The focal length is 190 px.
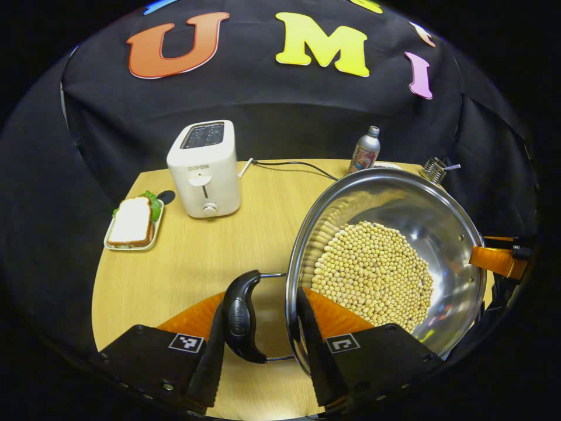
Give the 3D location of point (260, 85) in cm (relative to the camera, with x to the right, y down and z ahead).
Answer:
(-5.0, -41.4, 42.7)

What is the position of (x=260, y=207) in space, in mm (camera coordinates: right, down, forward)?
(-42, -7, 402)

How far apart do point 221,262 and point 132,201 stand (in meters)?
0.249

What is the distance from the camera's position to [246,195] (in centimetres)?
42.7

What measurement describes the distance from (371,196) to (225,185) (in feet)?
0.763

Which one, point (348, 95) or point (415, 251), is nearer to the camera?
point (415, 251)

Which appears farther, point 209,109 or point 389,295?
point 209,109

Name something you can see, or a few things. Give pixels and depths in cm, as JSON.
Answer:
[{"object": "small dish", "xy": [144, 248], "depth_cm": 27.0}, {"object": "pot", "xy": [424, 222], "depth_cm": 19.2}, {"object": "white toaster", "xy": [204, 170], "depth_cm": 26.9}]

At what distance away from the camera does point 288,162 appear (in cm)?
52.2

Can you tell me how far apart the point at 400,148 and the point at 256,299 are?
876mm

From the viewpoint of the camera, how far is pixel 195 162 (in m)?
0.258

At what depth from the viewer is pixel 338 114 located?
552 millimetres

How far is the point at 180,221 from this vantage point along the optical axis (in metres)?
0.343

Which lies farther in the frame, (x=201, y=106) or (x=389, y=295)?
(x=201, y=106)

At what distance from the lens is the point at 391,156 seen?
0.728 metres

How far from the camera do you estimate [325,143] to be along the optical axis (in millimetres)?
639

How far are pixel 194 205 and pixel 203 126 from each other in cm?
21.4

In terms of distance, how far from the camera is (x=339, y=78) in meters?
0.444
